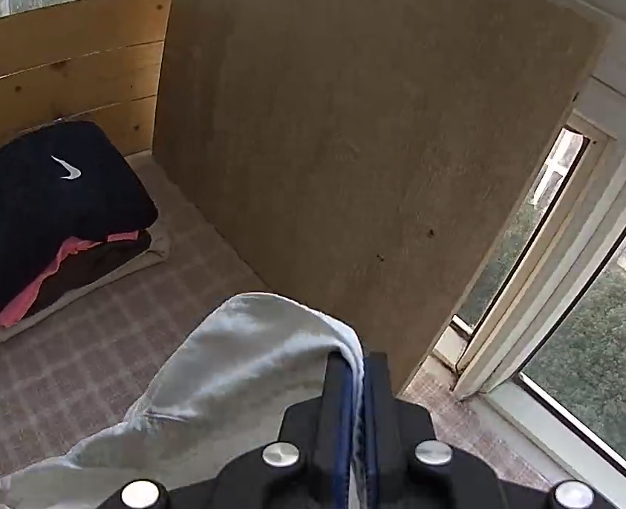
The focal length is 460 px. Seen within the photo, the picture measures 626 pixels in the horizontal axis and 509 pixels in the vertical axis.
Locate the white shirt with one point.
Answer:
(251, 357)

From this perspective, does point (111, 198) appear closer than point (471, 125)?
No

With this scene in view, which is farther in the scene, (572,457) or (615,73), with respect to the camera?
(572,457)

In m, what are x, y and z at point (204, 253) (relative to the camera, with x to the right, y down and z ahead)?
(-0.144, -0.002, 0.597)

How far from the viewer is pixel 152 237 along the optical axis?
1.750ft

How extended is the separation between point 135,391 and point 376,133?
13.89 inches

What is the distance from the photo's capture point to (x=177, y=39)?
1.986 feet

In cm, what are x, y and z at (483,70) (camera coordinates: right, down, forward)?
(12.2, -13.5, 29.9)

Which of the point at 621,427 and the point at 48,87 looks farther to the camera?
the point at 48,87

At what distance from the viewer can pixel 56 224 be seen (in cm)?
42.8

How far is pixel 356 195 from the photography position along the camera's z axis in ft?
1.422

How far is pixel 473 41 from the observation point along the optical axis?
0.975ft

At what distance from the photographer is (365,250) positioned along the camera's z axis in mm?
445

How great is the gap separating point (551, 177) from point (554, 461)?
325 millimetres

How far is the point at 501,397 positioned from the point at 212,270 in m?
0.388

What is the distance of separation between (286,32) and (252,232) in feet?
0.836

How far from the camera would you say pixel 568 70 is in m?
0.251

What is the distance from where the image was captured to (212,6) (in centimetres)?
52.1
